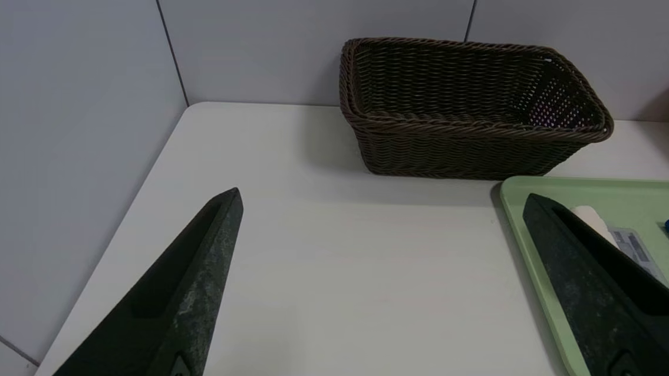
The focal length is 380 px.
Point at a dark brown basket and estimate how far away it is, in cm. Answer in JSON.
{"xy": [461, 109], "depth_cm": 56.2}
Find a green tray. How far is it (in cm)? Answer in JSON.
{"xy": [634, 204], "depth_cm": 45.8}
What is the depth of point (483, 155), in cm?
43.3
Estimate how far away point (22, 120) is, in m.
0.279
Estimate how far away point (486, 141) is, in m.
0.406
